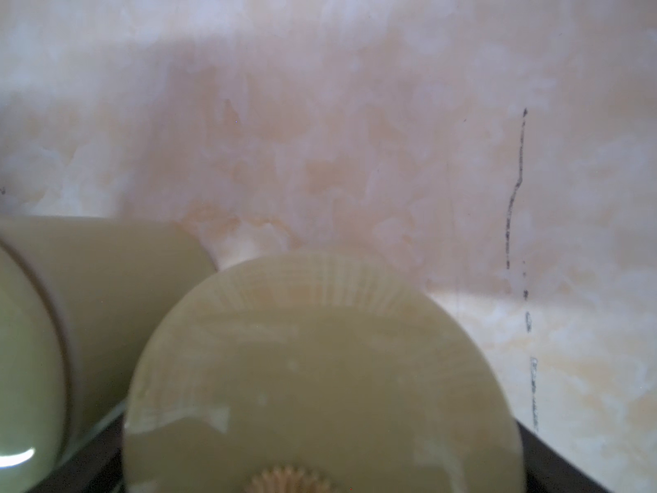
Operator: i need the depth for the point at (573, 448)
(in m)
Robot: About 0.13 m
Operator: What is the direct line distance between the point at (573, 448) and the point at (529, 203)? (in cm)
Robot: About 10 cm
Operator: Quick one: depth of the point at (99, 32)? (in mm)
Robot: About 140 mm
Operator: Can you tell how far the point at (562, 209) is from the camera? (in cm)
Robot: About 13 cm
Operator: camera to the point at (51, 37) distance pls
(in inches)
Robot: About 6 in
